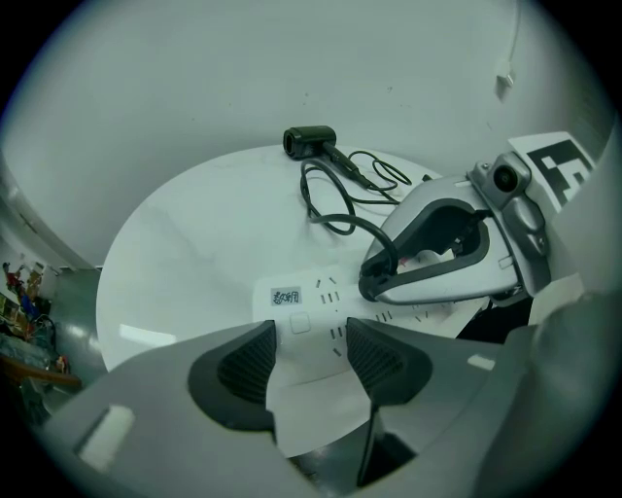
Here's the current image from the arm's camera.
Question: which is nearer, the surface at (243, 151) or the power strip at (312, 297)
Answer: The power strip at (312, 297) is closer.

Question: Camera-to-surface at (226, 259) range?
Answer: Roughly 16.4 centimetres from the viewpoint.

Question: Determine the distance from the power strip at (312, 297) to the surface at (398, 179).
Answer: Best guess: 35.5 centimetres.

